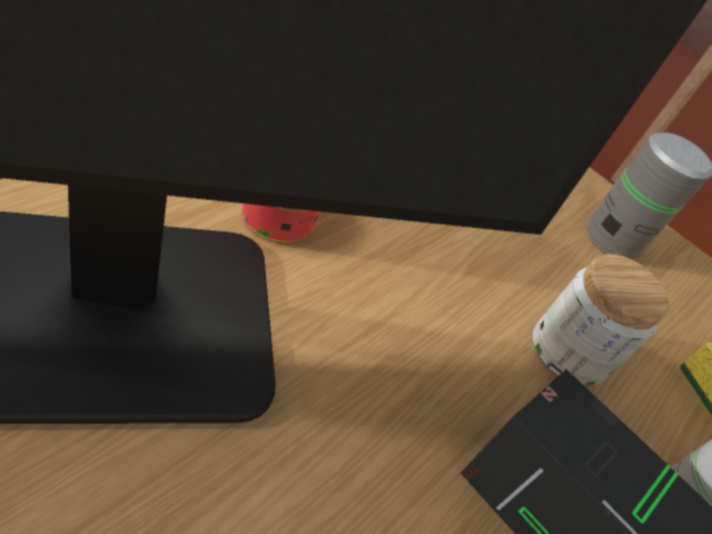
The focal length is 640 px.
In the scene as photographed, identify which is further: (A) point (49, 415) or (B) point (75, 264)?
(B) point (75, 264)

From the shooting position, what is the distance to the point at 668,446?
0.522m

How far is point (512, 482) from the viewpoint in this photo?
414 mm

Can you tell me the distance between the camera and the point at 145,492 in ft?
1.244

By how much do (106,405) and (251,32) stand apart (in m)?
0.241

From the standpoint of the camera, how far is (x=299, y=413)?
0.444 m

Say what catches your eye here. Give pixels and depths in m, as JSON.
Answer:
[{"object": "jar", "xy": [600, 318], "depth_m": 0.485}, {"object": "can", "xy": [648, 195], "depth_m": 0.616}]

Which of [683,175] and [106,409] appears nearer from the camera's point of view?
[106,409]

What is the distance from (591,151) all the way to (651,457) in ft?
0.639

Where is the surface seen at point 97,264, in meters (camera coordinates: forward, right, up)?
(0.419, -0.169, 0.002)

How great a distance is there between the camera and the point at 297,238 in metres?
0.547

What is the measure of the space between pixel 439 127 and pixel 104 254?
22.7cm

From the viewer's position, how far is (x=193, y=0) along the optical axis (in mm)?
289

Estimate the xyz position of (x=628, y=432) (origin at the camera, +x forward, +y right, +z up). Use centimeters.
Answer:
(41.0, 17.4, -10.5)

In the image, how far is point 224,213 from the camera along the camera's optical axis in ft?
1.810

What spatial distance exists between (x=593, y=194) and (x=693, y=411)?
28.4 centimetres

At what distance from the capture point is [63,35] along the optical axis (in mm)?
291

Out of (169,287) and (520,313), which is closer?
(169,287)
